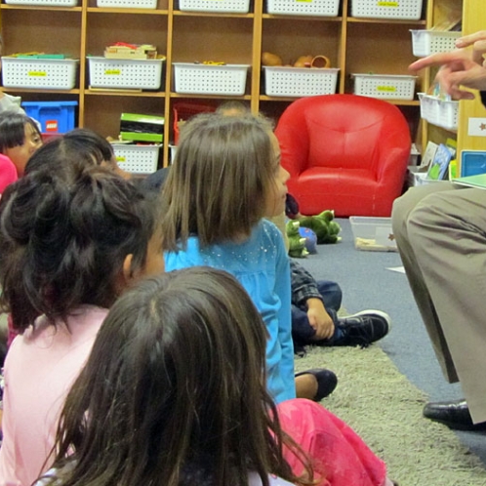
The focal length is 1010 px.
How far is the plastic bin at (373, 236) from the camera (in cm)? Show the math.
Edges: (349, 218), (396, 251)
Physical span: about 26.3 cm
Apparent span = sqrt((396 - 349)^2 + (251 - 218)^2) = 57 px
Depth = focal length * physical span / apparent span = 1010 * 26.3 / 57 = 466.0 cm
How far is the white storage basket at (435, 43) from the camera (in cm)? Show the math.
Edges: (411, 40), (461, 36)
Physical span: about 26.0 cm
Apparent span = sqrt((461 - 411)^2 + (40 - 36)^2) = 50 px
Depth = focal length * physical span / apparent span = 1010 * 26.0 / 50 = 525.2 cm
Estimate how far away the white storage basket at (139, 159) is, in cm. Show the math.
Edges: (111, 145), (161, 146)
Physical span: about 29.1 cm
Apparent span = sqrt((161 - 111)^2 + (146 - 145)^2) = 50 px
Depth = focal length * physical span / apparent span = 1010 * 29.1 / 50 = 587.8 cm
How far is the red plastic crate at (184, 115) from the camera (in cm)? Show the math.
Edges: (171, 142), (215, 105)
Physical span: about 34.6 cm
Apparent span = sqrt((215 - 171)^2 + (142 - 105)^2) = 57 px
Depth = focal length * physical span / apparent span = 1010 * 34.6 / 57 = 613.1 cm
